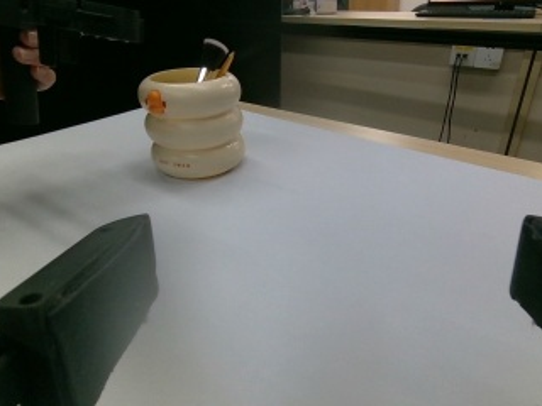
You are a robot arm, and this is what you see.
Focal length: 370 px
Input: Now find how far the cream holder seen at (193,119) is from the makeup brush seen at (215,51).
Options: 87 mm | 44 mm | 22 mm | 11 mm
Output: 87 mm
Input: Can you tell whether the cream holder seen at (193,119) is broader than 200 mm?
Options: No | Yes
Output: No
